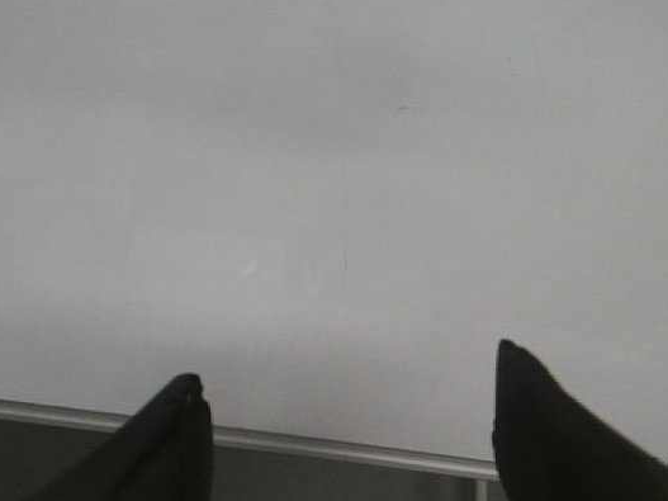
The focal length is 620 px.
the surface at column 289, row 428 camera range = 43.3 cm
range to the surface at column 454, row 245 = 34.5 cm
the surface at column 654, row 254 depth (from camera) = 33.7 cm
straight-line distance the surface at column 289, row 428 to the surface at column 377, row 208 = 18.2 cm
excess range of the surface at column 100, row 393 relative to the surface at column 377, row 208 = 9.0 cm
